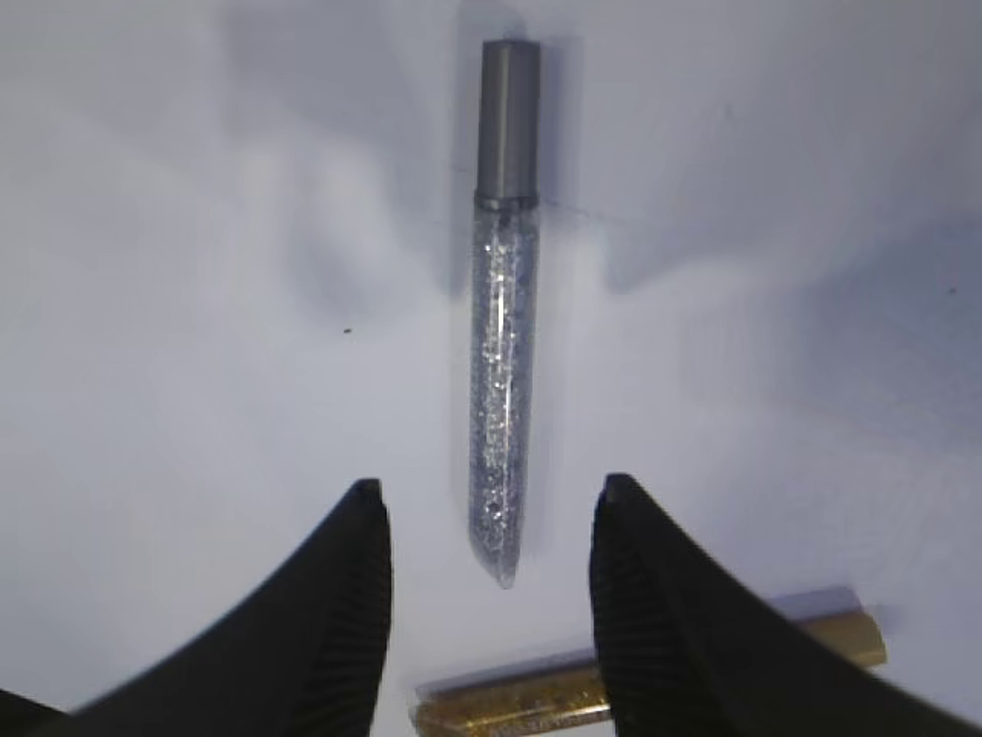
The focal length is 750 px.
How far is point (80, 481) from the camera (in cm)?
20.6
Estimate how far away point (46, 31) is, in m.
0.162
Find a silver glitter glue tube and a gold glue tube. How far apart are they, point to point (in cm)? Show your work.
Silver glitter glue tube: at (500, 355), depth: about 17.1 cm
Gold glue tube: at (550, 700), depth: about 21.1 cm
Offset across the image: about 9.8 cm
Depth offset = 21.1 - 17.1 = 4.0 cm
Straight-line distance = sqrt(offset across the image^2 + depth offset^2) = sqrt(9.8^2 + 4.0^2) = 10.6 cm
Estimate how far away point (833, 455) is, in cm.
18.7
